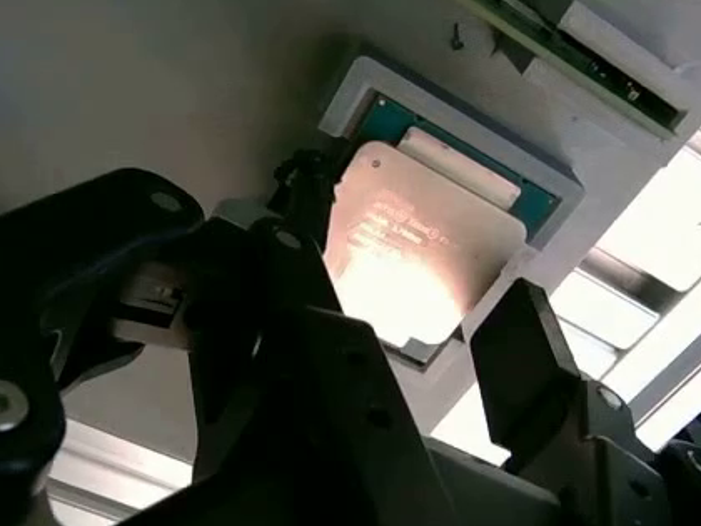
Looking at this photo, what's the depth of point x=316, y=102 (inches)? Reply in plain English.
The camera is separated from point x=316, y=102 by 5.8 inches.
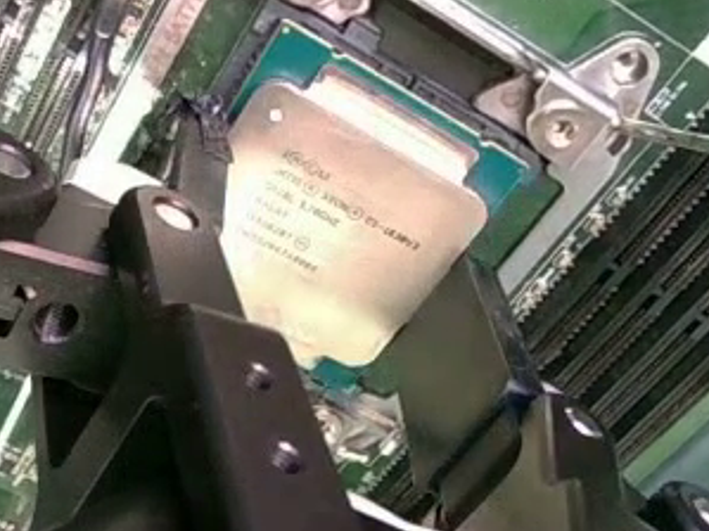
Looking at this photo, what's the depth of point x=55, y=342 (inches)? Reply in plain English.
The camera is separated from point x=55, y=342 by 4.2 inches.
